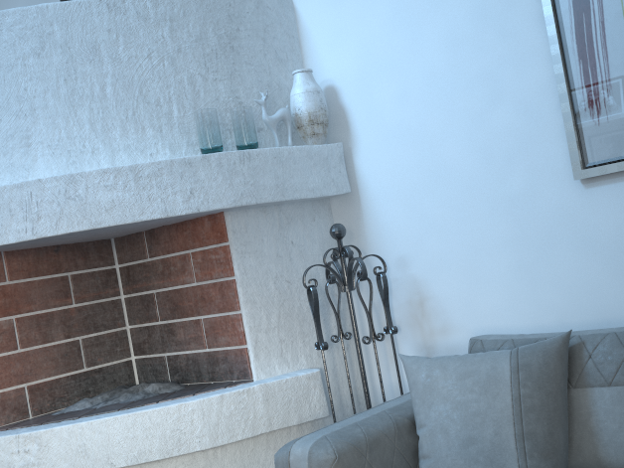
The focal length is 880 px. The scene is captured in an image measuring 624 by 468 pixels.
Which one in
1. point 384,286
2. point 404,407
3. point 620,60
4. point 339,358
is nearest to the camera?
point 404,407

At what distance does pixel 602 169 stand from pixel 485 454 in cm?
121

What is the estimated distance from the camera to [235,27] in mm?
3839

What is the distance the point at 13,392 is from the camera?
374cm

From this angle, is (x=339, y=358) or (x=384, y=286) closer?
(x=384, y=286)

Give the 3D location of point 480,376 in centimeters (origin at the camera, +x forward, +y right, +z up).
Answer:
(253, 49, -41)

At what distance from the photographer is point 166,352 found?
4018mm

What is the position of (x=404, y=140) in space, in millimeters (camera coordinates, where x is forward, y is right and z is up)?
(3706, 393, 395)

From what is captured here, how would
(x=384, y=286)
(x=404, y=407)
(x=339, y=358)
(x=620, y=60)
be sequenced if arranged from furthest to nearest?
(x=339, y=358), (x=384, y=286), (x=620, y=60), (x=404, y=407)

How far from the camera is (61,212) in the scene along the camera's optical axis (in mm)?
3429

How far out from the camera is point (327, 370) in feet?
12.7

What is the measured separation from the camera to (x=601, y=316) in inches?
125

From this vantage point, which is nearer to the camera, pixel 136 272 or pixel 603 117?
pixel 603 117

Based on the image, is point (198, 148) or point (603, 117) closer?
point (603, 117)

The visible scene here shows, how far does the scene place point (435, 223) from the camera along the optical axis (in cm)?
364

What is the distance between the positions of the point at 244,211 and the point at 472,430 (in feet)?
5.25

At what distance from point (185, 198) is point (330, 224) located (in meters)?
0.77

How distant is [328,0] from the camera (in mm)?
3912

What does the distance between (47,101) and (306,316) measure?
4.51 feet

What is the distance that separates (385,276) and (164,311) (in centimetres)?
104

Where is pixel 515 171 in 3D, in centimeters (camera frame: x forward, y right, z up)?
(337, 79, 24)

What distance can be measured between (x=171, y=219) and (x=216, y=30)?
84cm

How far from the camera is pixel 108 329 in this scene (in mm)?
4105
